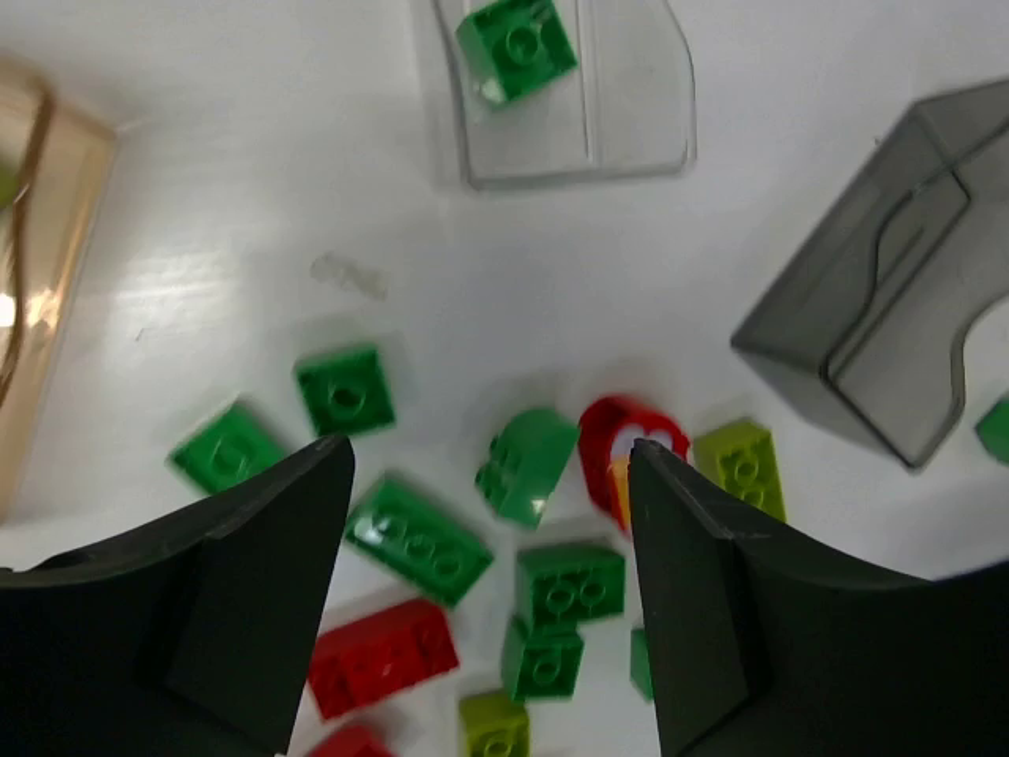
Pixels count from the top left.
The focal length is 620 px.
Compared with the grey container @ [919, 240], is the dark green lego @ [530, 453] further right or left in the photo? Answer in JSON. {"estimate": "left"}
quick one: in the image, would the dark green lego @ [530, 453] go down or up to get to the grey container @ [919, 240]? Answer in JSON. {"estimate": "up"}
